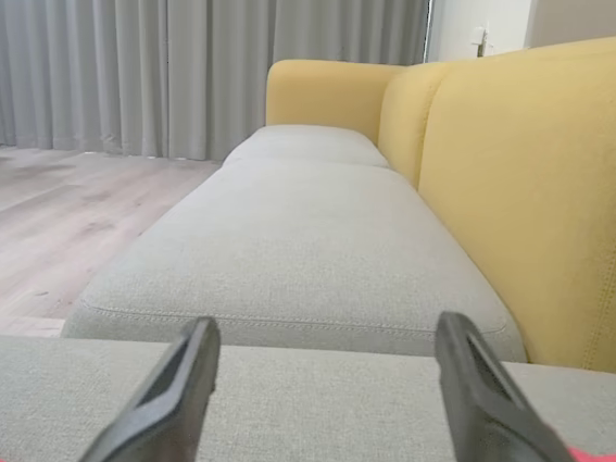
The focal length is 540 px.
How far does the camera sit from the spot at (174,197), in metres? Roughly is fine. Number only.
2.59

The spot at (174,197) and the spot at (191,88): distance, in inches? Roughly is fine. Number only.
50

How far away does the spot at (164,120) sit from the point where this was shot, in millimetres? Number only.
3675

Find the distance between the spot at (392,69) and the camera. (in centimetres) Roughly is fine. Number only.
277

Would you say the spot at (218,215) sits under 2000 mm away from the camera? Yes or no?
yes

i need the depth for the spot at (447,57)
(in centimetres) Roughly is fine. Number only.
282

